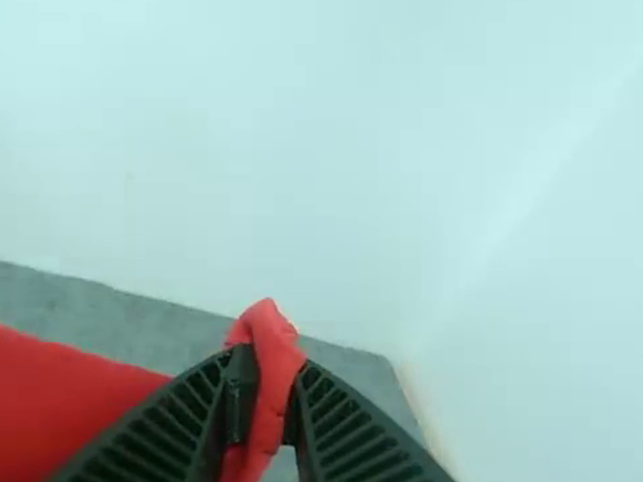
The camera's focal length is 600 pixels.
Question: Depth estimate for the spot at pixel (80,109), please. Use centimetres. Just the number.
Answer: 52.7

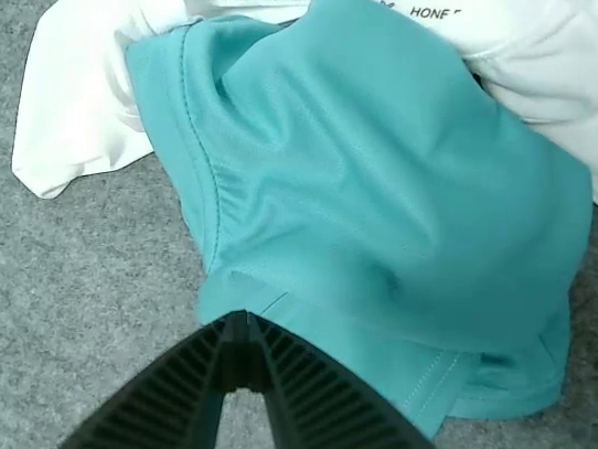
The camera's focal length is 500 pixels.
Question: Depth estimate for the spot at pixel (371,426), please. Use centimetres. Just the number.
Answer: 8.8

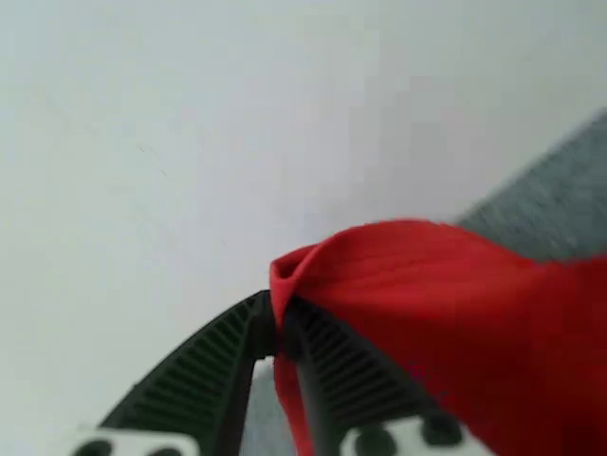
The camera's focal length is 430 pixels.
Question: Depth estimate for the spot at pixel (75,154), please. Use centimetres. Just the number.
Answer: 23.1

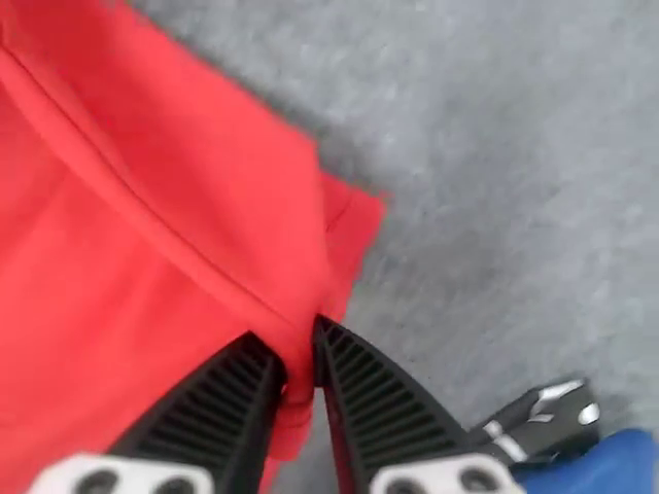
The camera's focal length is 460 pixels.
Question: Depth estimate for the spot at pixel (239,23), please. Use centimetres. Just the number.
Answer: 20.0

